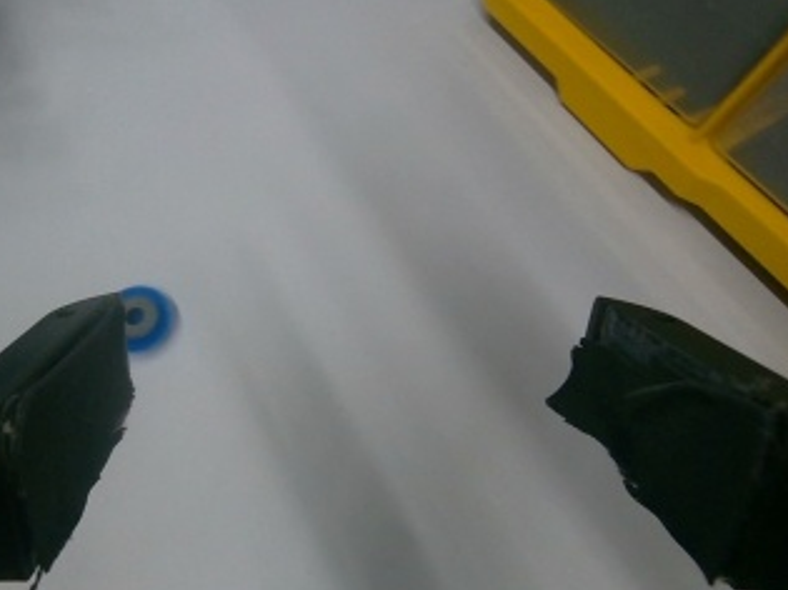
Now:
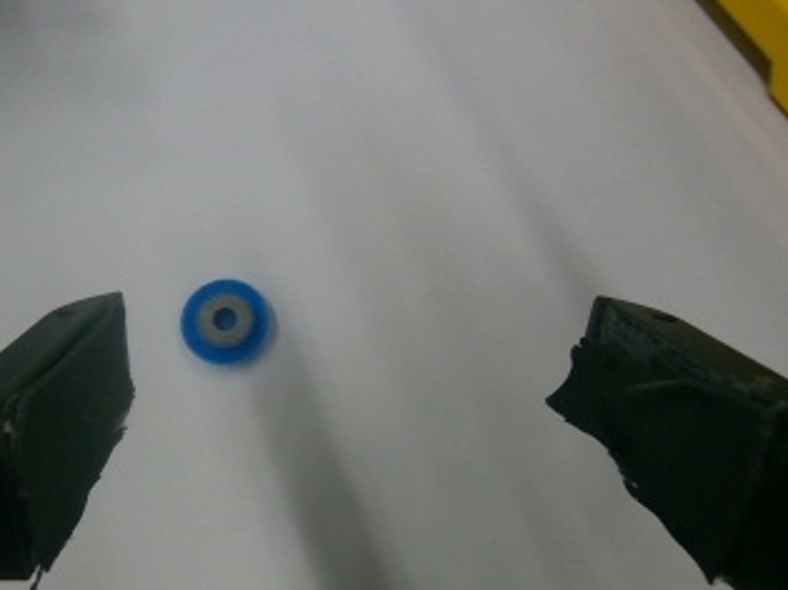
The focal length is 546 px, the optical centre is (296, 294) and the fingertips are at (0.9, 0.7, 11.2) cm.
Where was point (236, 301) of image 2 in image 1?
[145, 302]
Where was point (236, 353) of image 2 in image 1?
[142, 343]
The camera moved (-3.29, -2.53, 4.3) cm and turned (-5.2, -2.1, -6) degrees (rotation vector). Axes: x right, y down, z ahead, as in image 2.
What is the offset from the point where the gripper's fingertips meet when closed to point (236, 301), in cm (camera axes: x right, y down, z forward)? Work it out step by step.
In image 1: (145, 302)
Lens distortion: small
Corrected for the turn = (145, 302) rotated by (5.2, 2.1, 6) degrees = (168, 238)
Shift in x = 168 − 236 = -68 px
Pixels from centre = 168 − 296 = -128 px
Depth = (focal length × move right − pixels from centre × move ahead) ÷ shift = (546 × (-3.29) − (-128) × 4.3) ÷ (-68) = (-1796.34 − (-550.4)) ÷ (-68) = -1245.94 ÷ (-68) = 18.3 cm
Right of the camera = (x − centre x) × depth ÷ focal length = (236 − 296) × 18.3 ÷ 546 = -2.0 cm
Down from the camera = (y − centre y) × depth ÷ focal length = (301 − 294) × 18.3 ÷ 546 = 0.2 cm
From the fingertips = (right, down, depth) − fingertips = (-2.0, 0.2, 18.3) − (0.9, 0.7, 11.2) = (-2.9, -0.5, 7.1) cm
Would the fingertips close on that exact spot? no
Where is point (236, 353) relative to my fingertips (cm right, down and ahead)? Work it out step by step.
In image 1: (142, 343)
Lens distortion: small
Corrected for the turn = (142, 343) rotated by (5.2, 2.1, 6) degrees = (162, 278)
Shift in y = 278 − 353 = -75 px
Pixels from centre = 278 − 294 = -16 px
Depth = (focal length × move down − pixels from centre × move ahead) ÷ shift = (546 × (-2.53) − (-16) × 4.3) ÷ (-75) = (-1381.38 − (-68.8)) ÷ (-75) = -1312.58 ÷ (-75) = 17.5 cm
Right of the camera = (x − centre x) × depth ÷ focal length = (236 − 296) × 17.5 ÷ 546 = -1.9 cm
Down from the camera = (y − centre y) × depth ÷ focal length = (353 − 294) × 17.5 ÷ 546 = 1.9 cm
From the fingertips = (right, down, depth) − fingertips = (-1.9, 1.9, 17.5) − (0.9, 0.7, 11.2) = (-2.8, 1.2, 6.3) cm
Would the fingertips close on that exact spot? no
